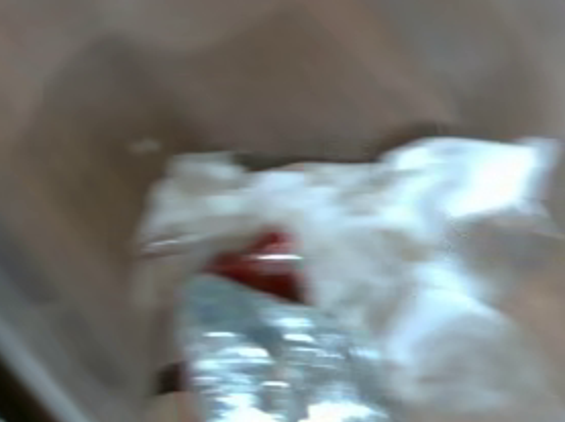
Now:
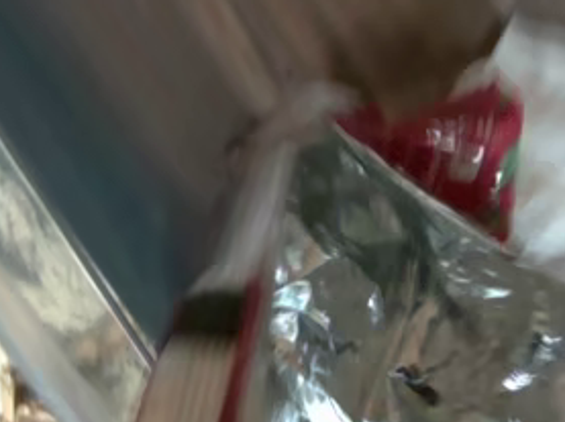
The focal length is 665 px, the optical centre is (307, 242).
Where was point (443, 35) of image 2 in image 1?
[122, 172]
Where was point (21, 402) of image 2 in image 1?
out of view
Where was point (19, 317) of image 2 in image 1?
out of view
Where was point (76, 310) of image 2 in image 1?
out of view
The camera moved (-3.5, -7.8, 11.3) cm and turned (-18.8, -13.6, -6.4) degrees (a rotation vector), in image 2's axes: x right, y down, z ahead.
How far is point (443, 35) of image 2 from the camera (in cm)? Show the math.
In image 1: (122, 172)
Lens distortion: small
Without the rotation = (122, 172) rotated by (18.8, 13.6, 6.4) degrees = (298, -72)
Parallax in x = 298 − 443 = -145 px
Pixels from centre = 298 − 307 = -9 px
Depth = (focal length × move right − pixels from centre × move ahead) ÷ parallax = (665 × (-3.5) − (-9) × 11.3) ÷ (-145) = (-2327.5 − (-101.7)) ÷ (-145) = -2225.8 ÷ (-145) = 15.4 cm
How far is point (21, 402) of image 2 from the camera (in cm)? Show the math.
In image 1: out of view, so can't triangulate
Depth by eye ≈ 20.7 cm
